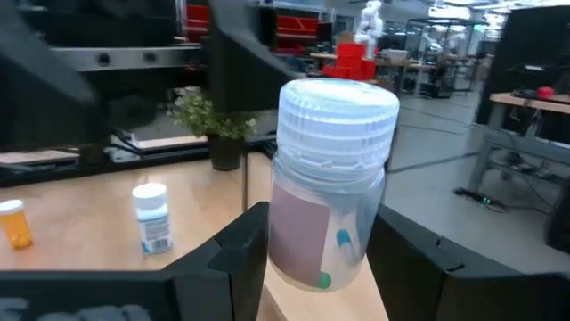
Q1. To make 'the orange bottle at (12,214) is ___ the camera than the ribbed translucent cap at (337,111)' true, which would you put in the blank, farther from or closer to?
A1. farther from

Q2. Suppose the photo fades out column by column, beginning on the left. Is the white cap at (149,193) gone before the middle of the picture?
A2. yes

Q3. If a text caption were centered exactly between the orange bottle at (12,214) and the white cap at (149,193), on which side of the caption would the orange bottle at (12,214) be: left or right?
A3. left

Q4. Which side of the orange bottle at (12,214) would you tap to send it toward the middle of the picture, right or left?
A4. left

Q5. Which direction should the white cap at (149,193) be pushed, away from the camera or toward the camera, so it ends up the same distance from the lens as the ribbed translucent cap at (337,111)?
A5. toward the camera

